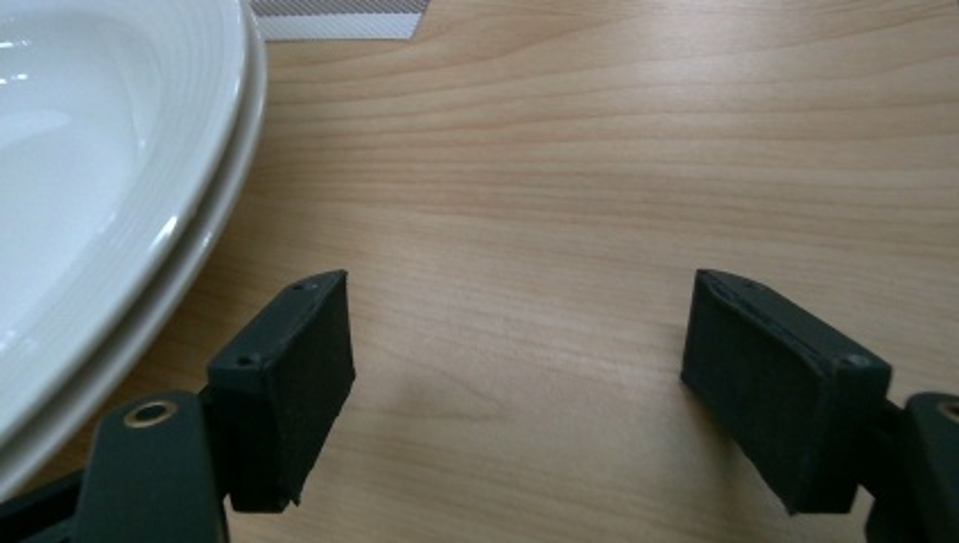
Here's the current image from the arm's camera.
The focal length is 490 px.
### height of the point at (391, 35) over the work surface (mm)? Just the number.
0

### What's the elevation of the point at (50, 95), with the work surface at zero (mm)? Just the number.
23

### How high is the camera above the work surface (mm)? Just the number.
110

